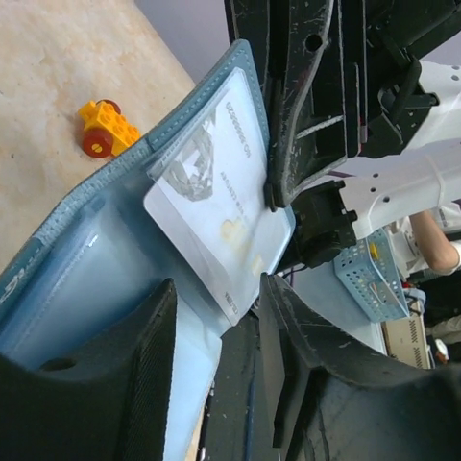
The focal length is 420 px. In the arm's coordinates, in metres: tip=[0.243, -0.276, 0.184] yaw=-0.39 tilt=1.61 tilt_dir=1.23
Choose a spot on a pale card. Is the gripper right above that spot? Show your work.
Pale card: pixel (218, 206)
Spot straight below the gripper: (210, 290)
Error right in the image: about -0.016 m
Error up in the image: about 0.020 m
Image right, in the arm's axes = (cos(yaw), sin(yaw)) = (cos(-0.39), sin(-0.39)) = (0.925, -0.380)
Image up, in the arm's axes = (-sin(yaw), cos(yaw)) = (0.380, 0.925)
Move = error right * image right + error up * image up = -0.016 * (0.925, -0.380) + 0.020 * (0.380, 0.925) = (-0.007, 0.025) m
Target = tip + move = (0.243, -0.276) + (-0.007, 0.025) = (0.236, -0.251) m
Distance to move = sqrt((-0.007)^2 + 0.025^2) = 0.026 m
Lined up (within 0.02 m)? 0.026 >= 0.02, so no
